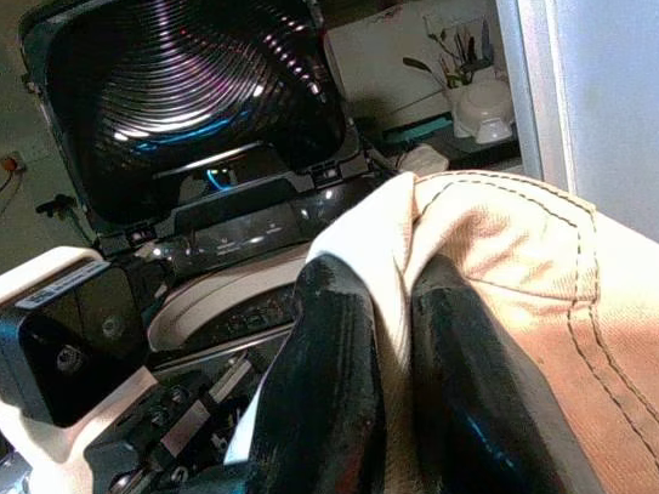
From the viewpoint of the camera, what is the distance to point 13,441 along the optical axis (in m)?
0.145

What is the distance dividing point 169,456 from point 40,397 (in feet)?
0.129

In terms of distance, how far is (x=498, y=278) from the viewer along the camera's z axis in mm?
99

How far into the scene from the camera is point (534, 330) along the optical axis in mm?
99

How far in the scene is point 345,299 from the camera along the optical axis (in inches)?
2.92

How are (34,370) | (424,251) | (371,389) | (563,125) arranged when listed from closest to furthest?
(371,389)
(424,251)
(34,370)
(563,125)

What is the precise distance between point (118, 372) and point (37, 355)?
0.029 meters

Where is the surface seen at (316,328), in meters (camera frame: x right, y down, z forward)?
(-0.002, 0.011, 0.070)

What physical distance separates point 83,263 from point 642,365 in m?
0.160

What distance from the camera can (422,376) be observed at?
7.2 cm

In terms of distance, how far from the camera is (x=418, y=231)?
91 millimetres

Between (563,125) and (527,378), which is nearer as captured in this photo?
(527,378)

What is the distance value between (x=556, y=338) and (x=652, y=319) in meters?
0.019

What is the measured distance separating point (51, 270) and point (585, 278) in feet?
0.493

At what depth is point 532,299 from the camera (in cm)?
9.9

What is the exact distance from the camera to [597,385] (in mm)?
91

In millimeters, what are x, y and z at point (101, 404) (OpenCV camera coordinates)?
(-69, 48, 151)

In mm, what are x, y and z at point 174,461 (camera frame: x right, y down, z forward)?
(-46, 63, 146)

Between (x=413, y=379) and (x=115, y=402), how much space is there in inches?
4.61

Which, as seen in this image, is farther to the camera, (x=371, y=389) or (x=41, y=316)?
(x=41, y=316)

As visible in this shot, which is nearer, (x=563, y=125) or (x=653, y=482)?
(x=653, y=482)

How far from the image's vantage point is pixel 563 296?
98 mm

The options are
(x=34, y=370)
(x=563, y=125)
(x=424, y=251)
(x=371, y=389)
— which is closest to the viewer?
(x=371, y=389)
